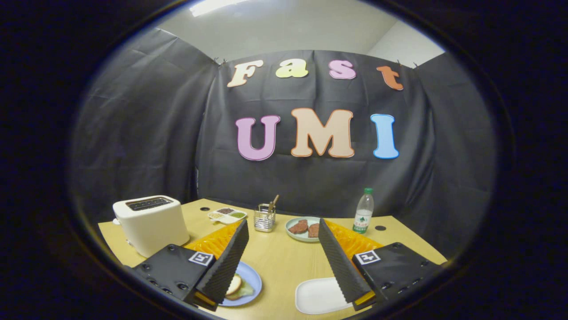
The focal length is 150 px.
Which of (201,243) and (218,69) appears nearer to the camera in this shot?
(201,243)

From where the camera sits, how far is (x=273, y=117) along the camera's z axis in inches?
34.41

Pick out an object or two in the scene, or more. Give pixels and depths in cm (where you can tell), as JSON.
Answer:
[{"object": "divided condiment dish", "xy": [227, 215], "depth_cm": 62.5}, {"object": "white toaster", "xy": [150, 224]}, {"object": "wire utensil holder", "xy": [264, 219]}, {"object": "water bottle", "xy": [364, 211]}, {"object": "white tray", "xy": [317, 295]}]

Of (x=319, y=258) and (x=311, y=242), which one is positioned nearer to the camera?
(x=319, y=258)

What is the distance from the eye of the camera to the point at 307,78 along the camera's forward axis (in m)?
0.828

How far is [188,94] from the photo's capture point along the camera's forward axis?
0.760 metres

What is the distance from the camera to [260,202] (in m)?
0.892

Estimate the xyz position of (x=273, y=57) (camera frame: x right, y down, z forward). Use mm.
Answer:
(-128, -1053, 891)

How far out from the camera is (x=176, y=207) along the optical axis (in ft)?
1.051

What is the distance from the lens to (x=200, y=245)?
7.9cm

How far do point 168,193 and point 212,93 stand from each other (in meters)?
0.948

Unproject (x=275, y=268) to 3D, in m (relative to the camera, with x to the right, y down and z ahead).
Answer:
(-0.036, 0.326, 0.306)

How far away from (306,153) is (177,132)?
86.9 centimetres

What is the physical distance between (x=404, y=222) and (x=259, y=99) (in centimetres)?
136.4

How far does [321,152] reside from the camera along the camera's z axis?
2.658 ft

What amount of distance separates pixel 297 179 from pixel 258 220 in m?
0.382

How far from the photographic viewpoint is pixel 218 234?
0.102 metres

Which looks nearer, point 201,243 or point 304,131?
point 201,243
